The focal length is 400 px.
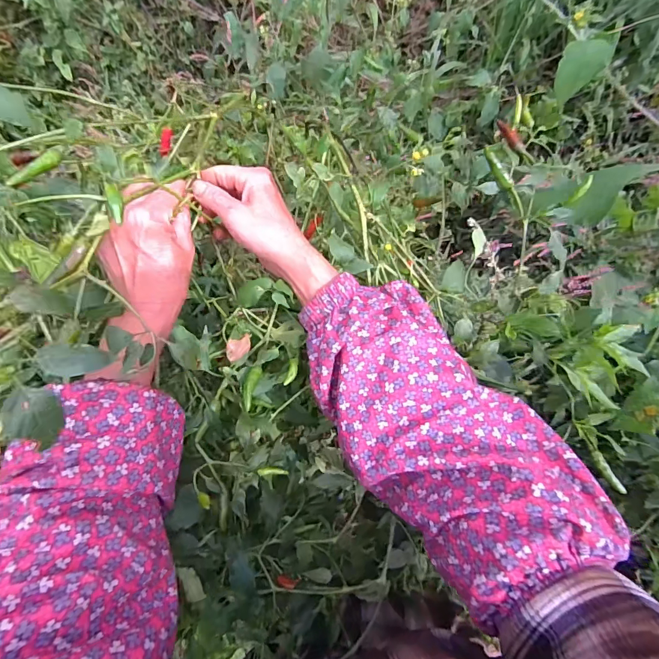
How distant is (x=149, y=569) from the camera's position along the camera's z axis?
25.9 cm

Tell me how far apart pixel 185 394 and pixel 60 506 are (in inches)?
5.29

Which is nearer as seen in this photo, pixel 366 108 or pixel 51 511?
pixel 51 511

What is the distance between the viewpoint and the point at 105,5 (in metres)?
1.014

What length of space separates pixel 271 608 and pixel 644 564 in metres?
0.776

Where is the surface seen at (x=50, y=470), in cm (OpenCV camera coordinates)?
(-16.9, 8.6, 24.5)

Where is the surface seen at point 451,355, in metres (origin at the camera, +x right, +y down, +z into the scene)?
(0.096, 0.021, 0.317)

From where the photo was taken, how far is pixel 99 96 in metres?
1.240

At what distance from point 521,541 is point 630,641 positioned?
0.057m

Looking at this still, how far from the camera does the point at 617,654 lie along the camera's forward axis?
0.187m

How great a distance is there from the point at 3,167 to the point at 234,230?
165 mm

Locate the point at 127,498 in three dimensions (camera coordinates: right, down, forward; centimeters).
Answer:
(-14.0, 11.7, 28.0)

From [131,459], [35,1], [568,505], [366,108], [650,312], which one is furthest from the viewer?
[35,1]

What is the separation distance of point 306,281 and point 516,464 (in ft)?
0.656

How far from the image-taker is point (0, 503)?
238mm

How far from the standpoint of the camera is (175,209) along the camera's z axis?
1.012ft

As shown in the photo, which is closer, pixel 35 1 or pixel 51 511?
pixel 51 511

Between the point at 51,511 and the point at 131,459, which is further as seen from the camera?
the point at 131,459

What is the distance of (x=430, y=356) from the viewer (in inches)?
12.31

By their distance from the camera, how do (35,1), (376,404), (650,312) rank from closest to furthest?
(376,404)
(650,312)
(35,1)

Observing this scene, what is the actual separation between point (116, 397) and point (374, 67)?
812mm

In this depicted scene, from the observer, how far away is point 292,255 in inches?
12.99

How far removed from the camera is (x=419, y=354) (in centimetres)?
31.2
